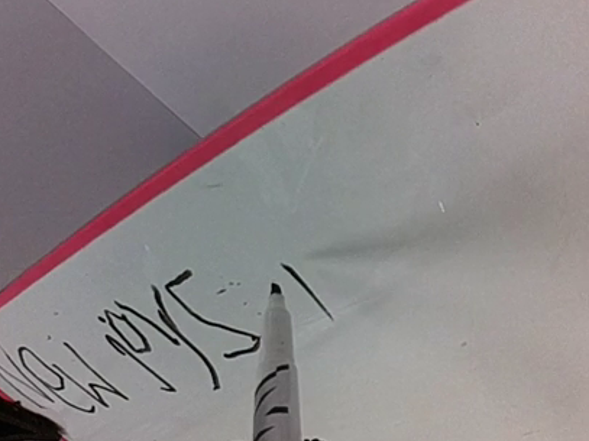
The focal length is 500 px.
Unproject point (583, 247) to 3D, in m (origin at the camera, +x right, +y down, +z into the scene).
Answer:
(0.095, 0.009, 0.146)

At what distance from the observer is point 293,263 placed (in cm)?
16.7

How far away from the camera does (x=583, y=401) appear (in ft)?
0.622

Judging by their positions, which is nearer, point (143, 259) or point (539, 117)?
point (539, 117)

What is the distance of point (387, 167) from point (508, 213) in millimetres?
41

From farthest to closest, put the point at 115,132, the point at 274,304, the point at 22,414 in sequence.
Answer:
the point at 115,132 > the point at 22,414 > the point at 274,304

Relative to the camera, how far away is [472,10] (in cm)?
11.0

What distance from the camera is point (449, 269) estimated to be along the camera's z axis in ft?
0.520

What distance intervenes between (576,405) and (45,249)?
0.742 metres

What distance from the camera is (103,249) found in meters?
0.177

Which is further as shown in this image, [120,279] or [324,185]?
[120,279]

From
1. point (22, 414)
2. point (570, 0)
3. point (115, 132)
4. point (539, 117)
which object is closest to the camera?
point (570, 0)

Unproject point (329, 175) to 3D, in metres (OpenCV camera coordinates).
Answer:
(0.010, -0.013, 0.145)

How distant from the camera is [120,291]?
188mm

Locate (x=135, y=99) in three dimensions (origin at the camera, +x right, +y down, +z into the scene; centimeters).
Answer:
(-27.4, -20.9, 81.4)

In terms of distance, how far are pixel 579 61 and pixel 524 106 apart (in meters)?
0.020

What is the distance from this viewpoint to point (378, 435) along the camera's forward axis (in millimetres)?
219

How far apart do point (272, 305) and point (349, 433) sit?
0.112 meters

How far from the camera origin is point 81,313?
20.2cm

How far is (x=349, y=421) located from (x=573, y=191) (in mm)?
141

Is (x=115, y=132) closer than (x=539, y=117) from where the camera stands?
No

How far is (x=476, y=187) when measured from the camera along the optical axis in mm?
140

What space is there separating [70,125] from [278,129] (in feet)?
2.318
